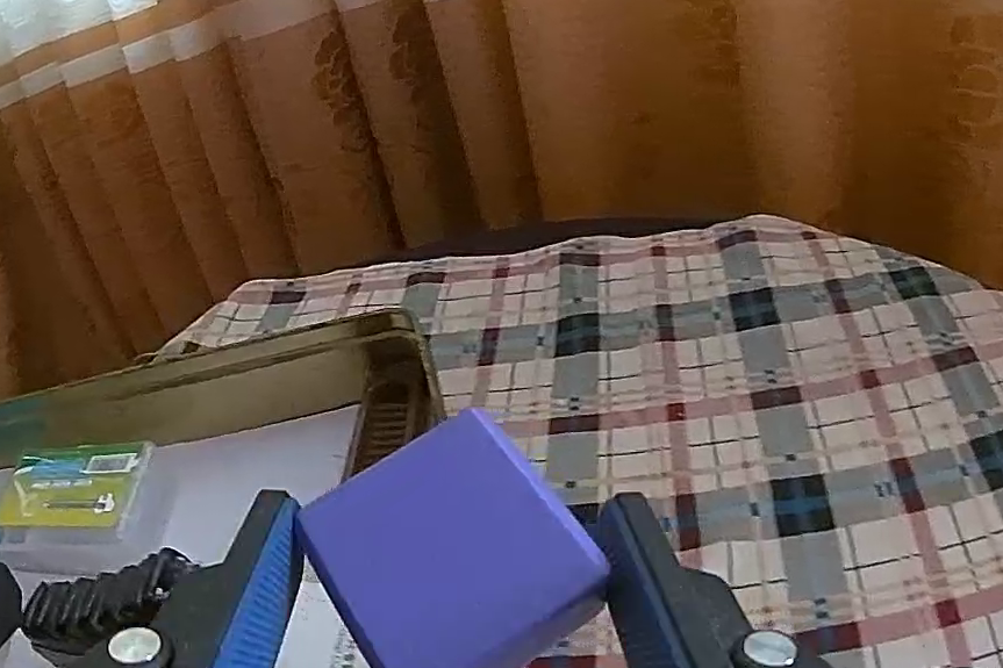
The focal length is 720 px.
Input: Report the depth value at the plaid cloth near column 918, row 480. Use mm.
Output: ~209 millimeters
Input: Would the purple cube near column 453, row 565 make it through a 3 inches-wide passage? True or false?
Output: true
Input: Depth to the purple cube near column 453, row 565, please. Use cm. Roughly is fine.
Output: ~10 centimeters
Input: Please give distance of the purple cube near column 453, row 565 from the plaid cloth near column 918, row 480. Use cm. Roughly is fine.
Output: ~20 centimeters
